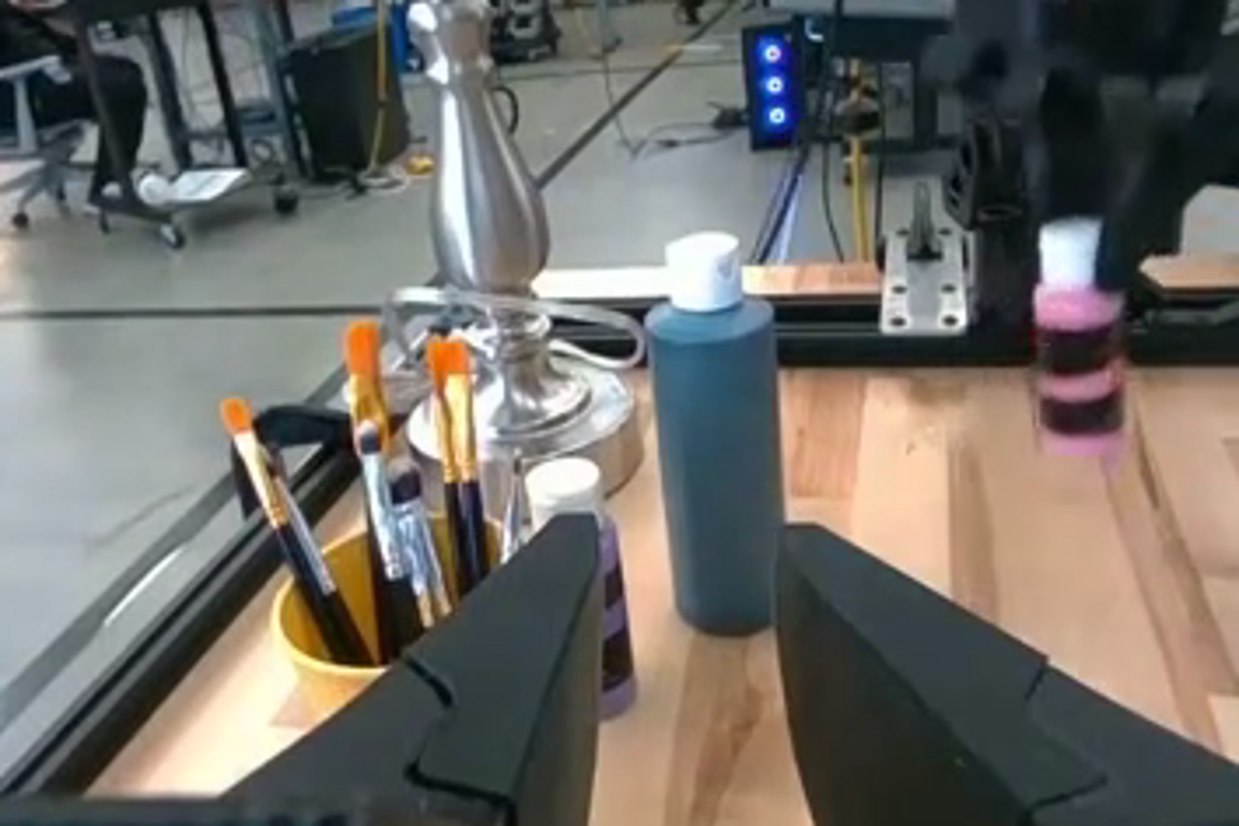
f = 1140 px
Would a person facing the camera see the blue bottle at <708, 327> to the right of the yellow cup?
No.

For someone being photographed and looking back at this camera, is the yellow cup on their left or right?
Right.

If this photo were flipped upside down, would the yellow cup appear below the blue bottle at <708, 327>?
No.

